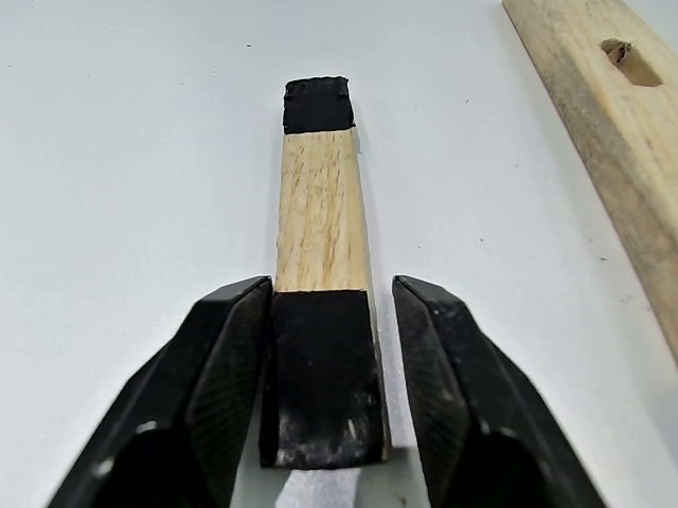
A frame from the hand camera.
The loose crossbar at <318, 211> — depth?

4.1 in

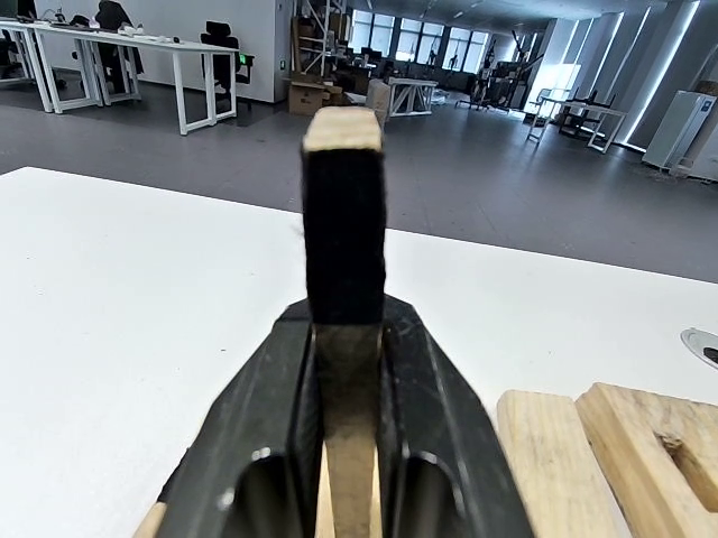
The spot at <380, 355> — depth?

2.6 in

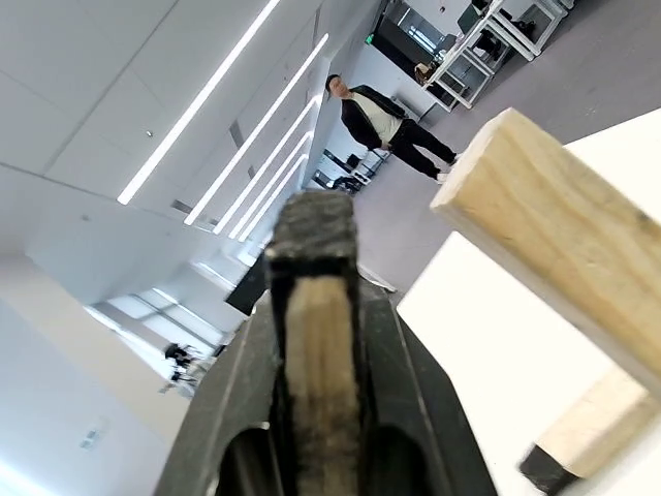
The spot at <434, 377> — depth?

2.5 in

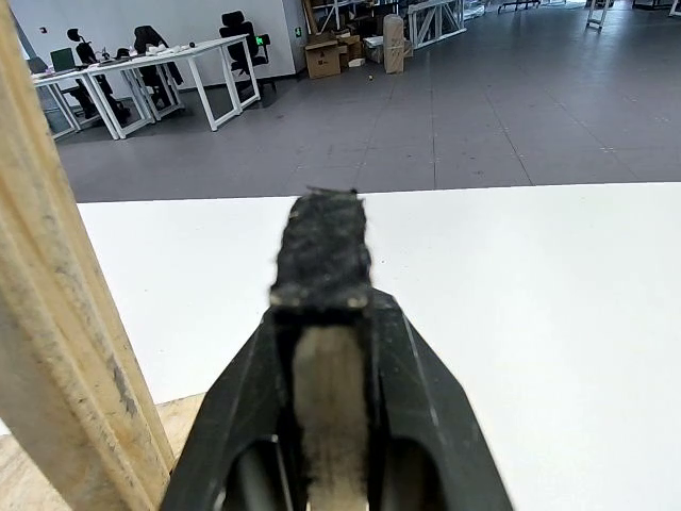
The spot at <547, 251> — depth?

10.2 in

